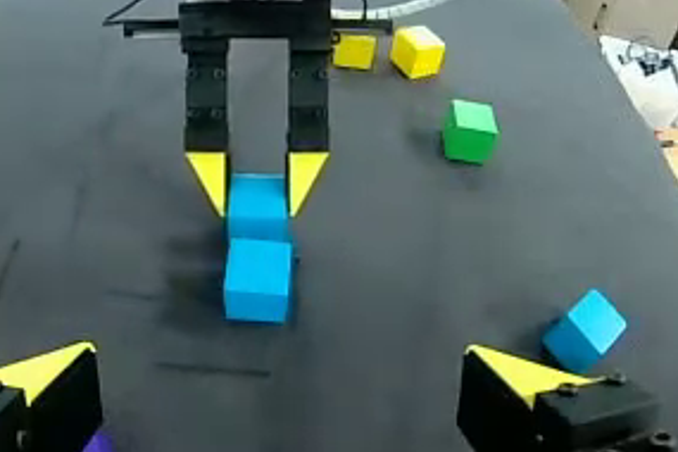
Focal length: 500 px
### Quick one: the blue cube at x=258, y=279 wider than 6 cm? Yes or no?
no

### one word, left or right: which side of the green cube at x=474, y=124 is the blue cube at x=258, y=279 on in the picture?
left

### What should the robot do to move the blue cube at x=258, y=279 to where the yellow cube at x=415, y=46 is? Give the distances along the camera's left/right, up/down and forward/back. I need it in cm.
right: 11.7, up: 14.8, forward: 14.7

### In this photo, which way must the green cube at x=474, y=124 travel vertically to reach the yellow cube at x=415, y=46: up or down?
up

